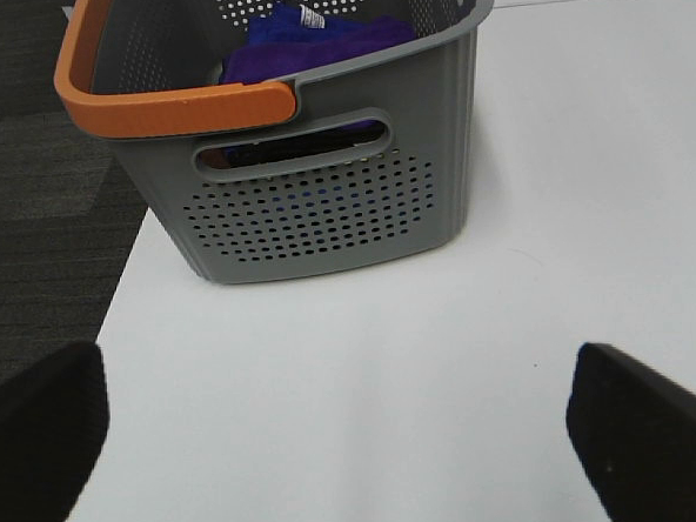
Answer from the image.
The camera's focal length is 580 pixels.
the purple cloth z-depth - 21 inches.
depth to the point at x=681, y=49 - 22 inches.
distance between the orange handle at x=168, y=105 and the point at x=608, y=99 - 16 inches.
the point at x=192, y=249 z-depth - 17 inches.
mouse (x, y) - Not in view.
